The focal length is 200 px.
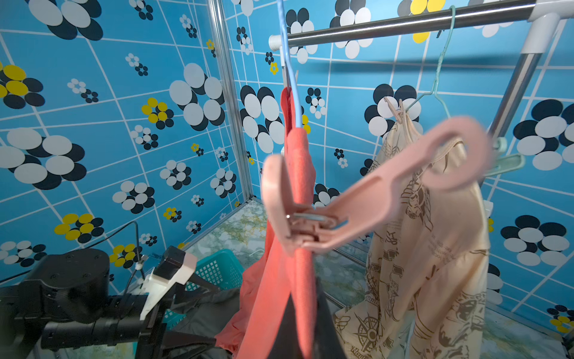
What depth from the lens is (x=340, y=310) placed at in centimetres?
56.5

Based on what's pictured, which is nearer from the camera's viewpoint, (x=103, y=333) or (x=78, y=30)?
(x=103, y=333)

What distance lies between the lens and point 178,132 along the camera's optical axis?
2.448ft

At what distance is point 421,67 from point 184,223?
3.205 feet

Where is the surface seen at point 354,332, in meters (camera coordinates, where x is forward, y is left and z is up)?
(0.510, -0.142, -0.373)

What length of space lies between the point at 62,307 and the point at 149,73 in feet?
2.040

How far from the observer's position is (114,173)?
24.24 inches

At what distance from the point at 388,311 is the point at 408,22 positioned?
0.441 meters

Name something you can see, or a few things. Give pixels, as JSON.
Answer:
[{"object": "light-blue hanger", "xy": [295, 99]}, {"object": "pink clothespin", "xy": [357, 199]}, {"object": "mint hanger", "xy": [439, 66]}]

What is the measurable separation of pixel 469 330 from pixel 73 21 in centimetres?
92.0

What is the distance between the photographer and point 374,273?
56.7cm

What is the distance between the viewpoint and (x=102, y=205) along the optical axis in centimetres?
61.3

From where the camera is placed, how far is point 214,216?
99.0cm

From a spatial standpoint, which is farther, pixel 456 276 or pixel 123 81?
pixel 123 81

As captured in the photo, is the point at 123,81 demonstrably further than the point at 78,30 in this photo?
Yes

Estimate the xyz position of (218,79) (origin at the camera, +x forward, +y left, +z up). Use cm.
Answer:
(82.6, 32.8, 37.0)

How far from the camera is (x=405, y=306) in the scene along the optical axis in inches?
11.81

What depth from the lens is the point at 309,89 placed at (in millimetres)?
670
